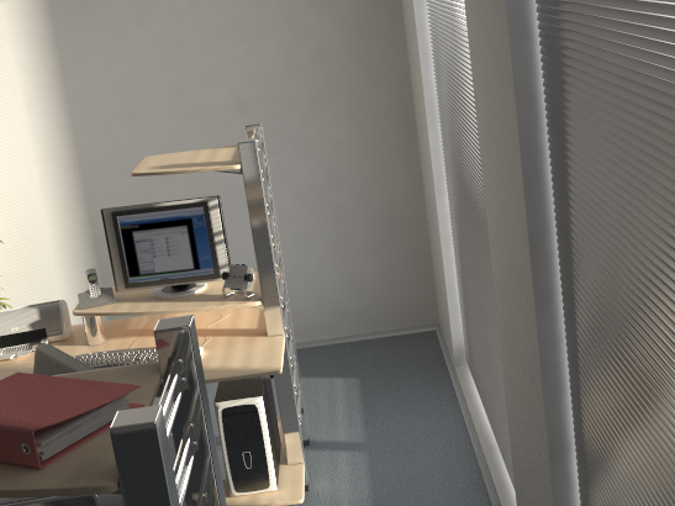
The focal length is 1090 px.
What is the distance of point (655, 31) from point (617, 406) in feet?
3.07

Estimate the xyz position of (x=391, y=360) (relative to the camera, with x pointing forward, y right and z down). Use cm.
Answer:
(622, 31, 61)

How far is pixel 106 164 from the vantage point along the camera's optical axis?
6345 mm

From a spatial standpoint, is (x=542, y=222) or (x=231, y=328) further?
(x=231, y=328)

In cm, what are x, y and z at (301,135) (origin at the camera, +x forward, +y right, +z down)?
(632, -20, -68)

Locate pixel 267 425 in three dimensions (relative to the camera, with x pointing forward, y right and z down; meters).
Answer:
(4.51, -0.28, 0.70)

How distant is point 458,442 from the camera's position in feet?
16.7

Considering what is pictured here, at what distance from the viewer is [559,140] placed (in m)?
2.54

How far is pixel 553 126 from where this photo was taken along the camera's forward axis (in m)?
2.60

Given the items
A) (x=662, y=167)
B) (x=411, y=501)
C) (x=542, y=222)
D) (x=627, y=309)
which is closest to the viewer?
(x=662, y=167)

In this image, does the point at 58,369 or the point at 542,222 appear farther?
the point at 58,369

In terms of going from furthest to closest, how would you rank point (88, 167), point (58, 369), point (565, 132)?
point (88, 167) → point (58, 369) → point (565, 132)

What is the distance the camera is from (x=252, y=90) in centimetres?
625

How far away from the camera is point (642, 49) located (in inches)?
69.7

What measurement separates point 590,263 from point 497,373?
6.79ft

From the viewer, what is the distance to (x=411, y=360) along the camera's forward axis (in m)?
6.18

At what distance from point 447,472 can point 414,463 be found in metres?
0.19

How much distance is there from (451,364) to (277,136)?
1.64 meters

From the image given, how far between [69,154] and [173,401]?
14.7 ft

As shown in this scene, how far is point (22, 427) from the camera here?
1.85 metres

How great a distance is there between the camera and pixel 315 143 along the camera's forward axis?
6.33 meters

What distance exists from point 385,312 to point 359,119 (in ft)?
3.89

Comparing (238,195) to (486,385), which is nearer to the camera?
(486,385)
